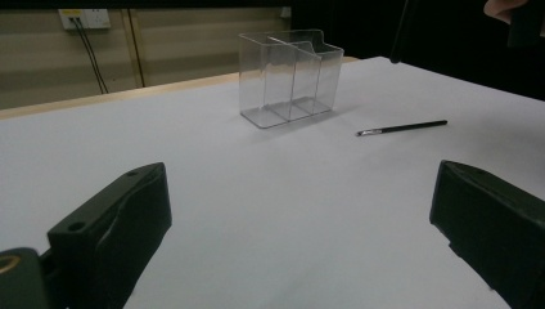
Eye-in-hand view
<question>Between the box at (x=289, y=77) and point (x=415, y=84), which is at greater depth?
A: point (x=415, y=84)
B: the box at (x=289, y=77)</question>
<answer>A</answer>
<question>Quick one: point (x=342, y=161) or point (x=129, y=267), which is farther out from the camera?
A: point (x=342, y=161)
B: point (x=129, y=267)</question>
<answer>A</answer>
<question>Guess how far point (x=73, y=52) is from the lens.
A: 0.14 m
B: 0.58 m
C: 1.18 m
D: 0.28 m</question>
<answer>C</answer>
